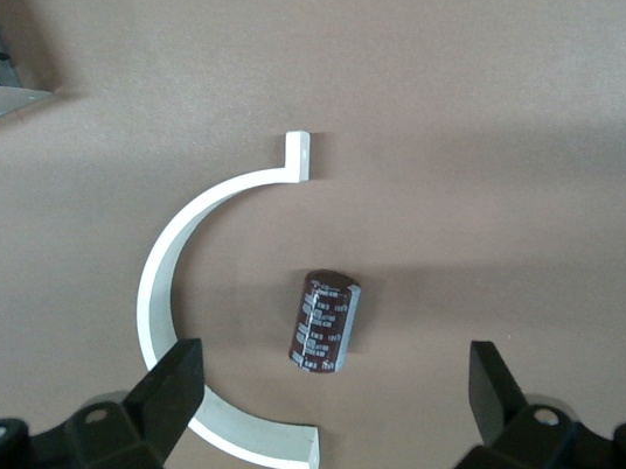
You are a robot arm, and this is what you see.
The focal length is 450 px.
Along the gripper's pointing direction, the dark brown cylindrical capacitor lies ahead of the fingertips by 62 millimetres.
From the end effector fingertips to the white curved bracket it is 127 millimetres.
